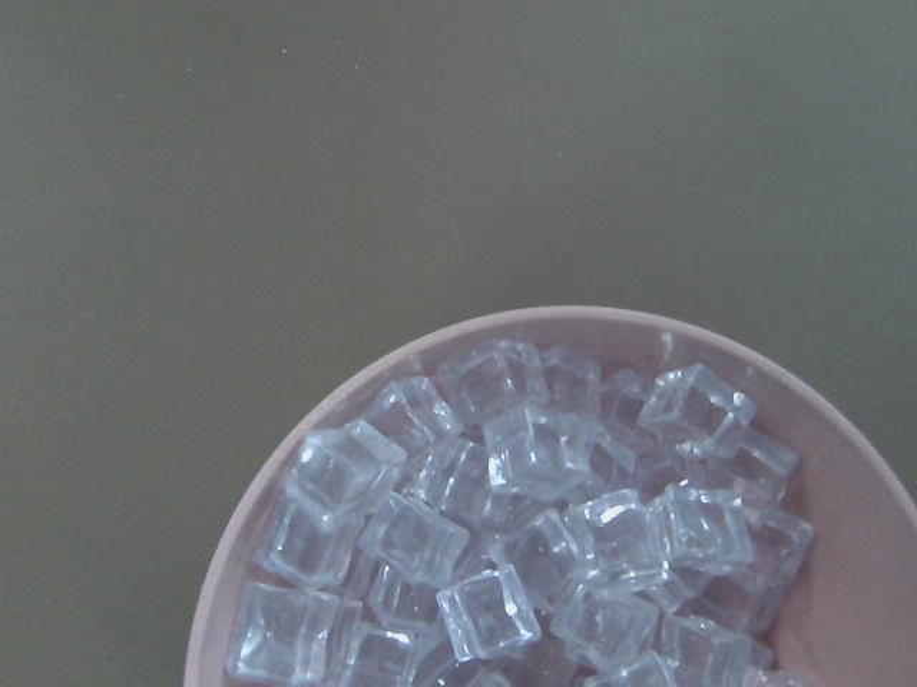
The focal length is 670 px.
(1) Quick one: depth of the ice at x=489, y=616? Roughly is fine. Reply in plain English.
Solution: Along the camera's viewing axis, the ice at x=489, y=616 is 8 in out.
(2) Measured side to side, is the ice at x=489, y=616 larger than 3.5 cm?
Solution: nope
